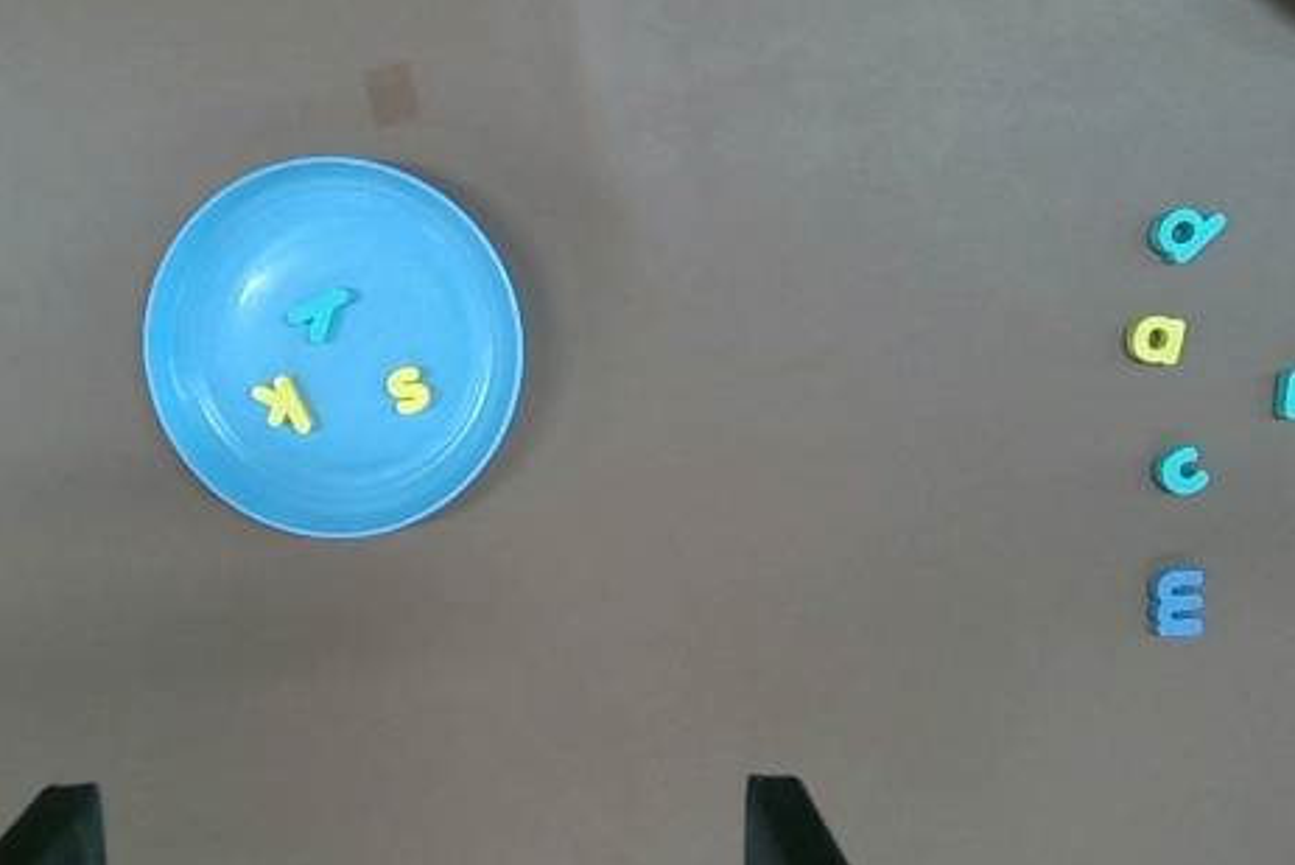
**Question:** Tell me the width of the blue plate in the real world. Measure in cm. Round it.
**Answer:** 20 centimeters

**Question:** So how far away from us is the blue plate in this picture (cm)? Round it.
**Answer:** 58 centimeters

